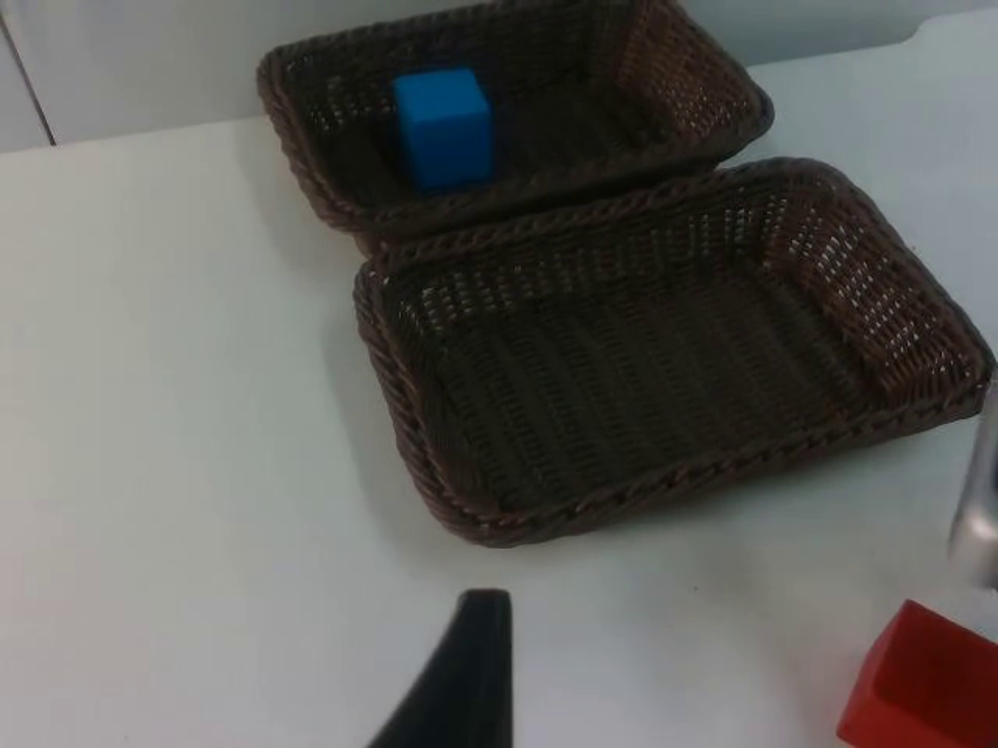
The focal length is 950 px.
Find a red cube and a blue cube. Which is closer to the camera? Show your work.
Red cube: at (927, 686), depth ≈ 37.8 cm
Blue cube: at (445, 116), depth ≈ 57.8 cm
Comparison: 37.8 < 57.8
Answer: red cube
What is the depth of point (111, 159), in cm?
66.0
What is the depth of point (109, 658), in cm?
43.5
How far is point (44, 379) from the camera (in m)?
0.536
